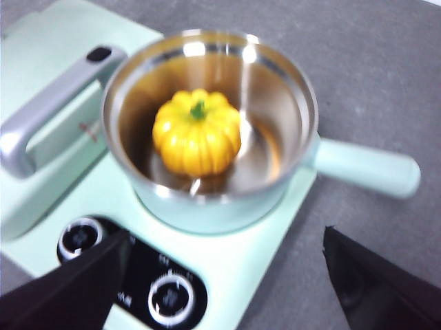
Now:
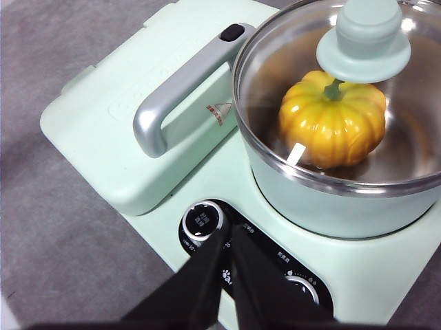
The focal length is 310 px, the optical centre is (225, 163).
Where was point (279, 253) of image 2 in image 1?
[159, 256]
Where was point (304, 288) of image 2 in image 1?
[178, 285]
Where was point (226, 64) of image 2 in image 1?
[96, 81]
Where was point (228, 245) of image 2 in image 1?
hidden
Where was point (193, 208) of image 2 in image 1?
[70, 226]
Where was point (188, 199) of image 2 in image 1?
[65, 217]
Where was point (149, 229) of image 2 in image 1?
[22, 252]
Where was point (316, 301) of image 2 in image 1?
[191, 293]
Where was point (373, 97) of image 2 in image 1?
[229, 115]
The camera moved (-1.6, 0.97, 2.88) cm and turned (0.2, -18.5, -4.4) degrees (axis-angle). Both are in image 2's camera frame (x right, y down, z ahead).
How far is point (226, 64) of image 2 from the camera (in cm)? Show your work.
Match in image 1: (96, 81)
Lens distortion: small
With the camera's turn undone = (96, 81) rotated by (-0.2, 18.5, 4.4) degrees = (209, 83)
Shift in y = 83 - 64 = 19 px
Pixels from centre = 83 - 163 = -80 px
Depth = (focal length * move down - pixels from centre * move ahead) / shift = (310 * 0.97 - (-80) * 2.88) / 19 = (300.7 - (-230.4)) / 19 = 531.1 / 19 = 28.0 cm
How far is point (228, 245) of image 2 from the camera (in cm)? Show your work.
Match in image 1: hidden, so can't triangulate
Depth by eye: about 24.7 cm
